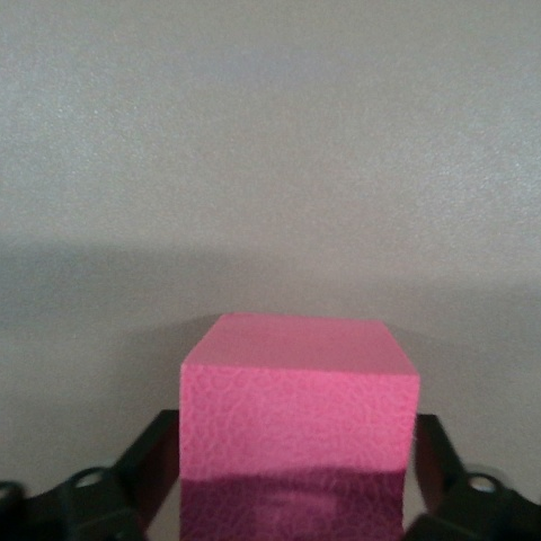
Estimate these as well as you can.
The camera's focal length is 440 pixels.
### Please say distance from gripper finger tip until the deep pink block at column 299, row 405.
It's 6.4 cm.

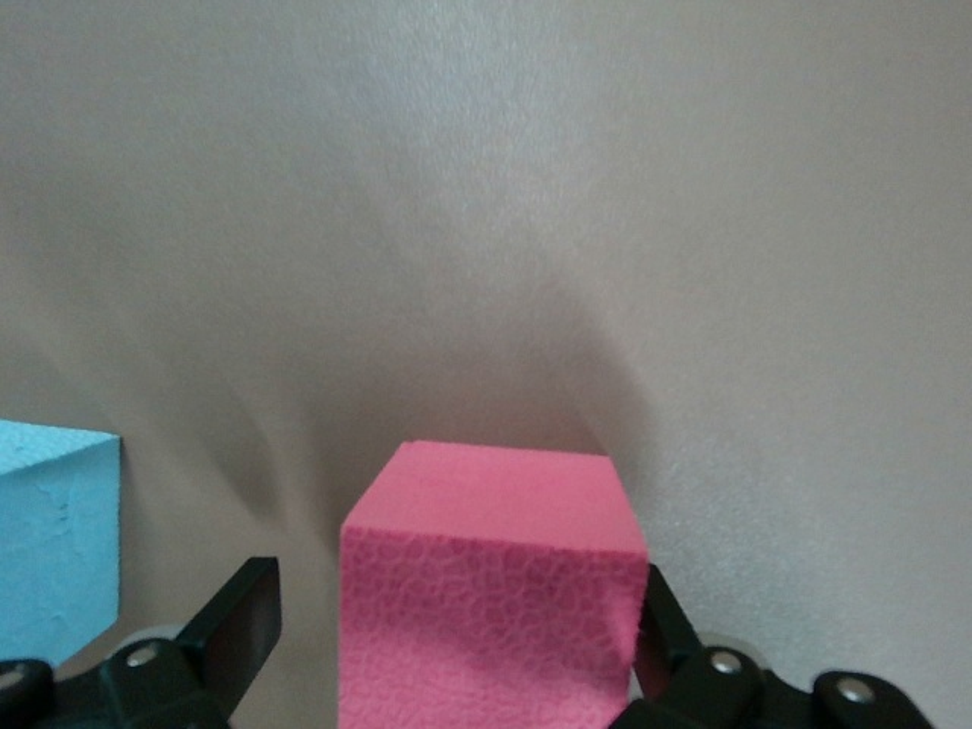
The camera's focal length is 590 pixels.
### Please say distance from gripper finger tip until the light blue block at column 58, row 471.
It's 11.1 cm.

